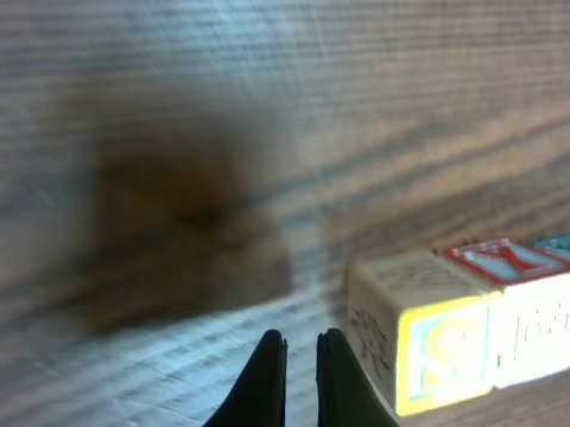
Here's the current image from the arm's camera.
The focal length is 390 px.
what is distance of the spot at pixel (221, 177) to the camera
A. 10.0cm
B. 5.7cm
A. 10.0cm
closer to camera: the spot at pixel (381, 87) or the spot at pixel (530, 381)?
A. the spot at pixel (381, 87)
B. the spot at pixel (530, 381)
A. the spot at pixel (381, 87)
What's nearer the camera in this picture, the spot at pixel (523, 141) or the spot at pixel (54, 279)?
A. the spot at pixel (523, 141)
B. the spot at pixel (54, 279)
B. the spot at pixel (54, 279)
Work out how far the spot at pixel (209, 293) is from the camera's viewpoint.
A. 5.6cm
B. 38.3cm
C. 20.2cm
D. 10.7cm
D. 10.7cm
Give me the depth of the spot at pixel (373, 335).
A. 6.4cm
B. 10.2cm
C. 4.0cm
B. 10.2cm
